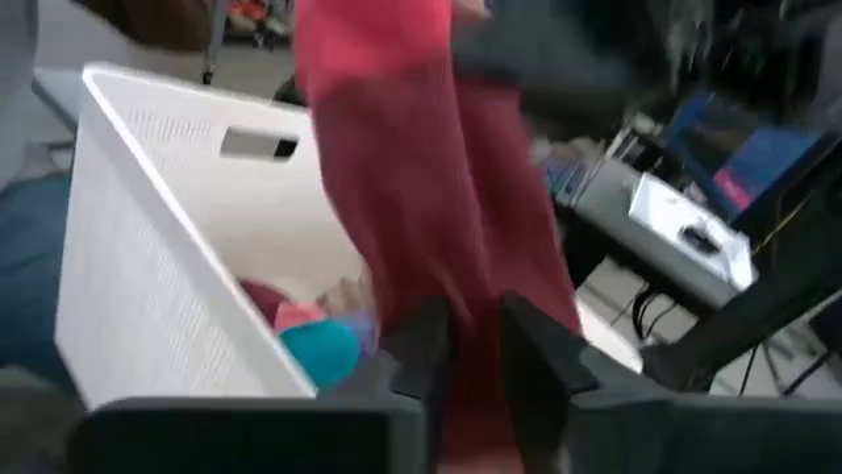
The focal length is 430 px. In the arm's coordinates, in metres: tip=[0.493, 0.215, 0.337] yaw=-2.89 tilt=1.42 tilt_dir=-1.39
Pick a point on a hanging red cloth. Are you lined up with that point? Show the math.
Hanging red cloth: at (475, 328)
Spot straight below the gripper: (467, 312)
Gap right in the image ≈ -0.001 m
Gap up in the image ≈ -0.010 m
Image right, in the arm's axes = (cos(yaw), sin(yaw)) = (cos(-2.89), sin(-2.89)) = (-0.969, -0.249)
Image up, in the arm's axes = (-sin(yaw), cos(yaw)) = (0.249, -0.969)
Move = gap right · image right + gap up · image up = -0.001 · (-0.969, -0.249) + (-0.010) · (0.249, -0.969) = (-0.002, 0.010) m
Goal = tip + move = (0.493, 0.215) + (-0.002, 0.010) = (0.491, 0.225) m
Distance to move = √((-0.002)² + 0.010²) = 0.010 m
Lined up (within 0.02 m)? 0.010 < 0.02, so yes
